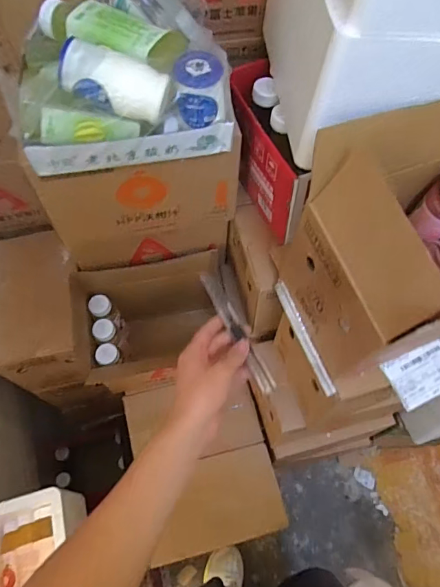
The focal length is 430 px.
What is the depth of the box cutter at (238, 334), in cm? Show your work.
Edges: (206, 273), (270, 393)
Physical span across the view ≈ 16.8 cm
Span in pixels = √((270 - 206)² + (393 - 273)²) = 136 px
Distance from the camera = focal length · physical span / span in pixels = 430 · 16.8 / 136 = 53.1 cm
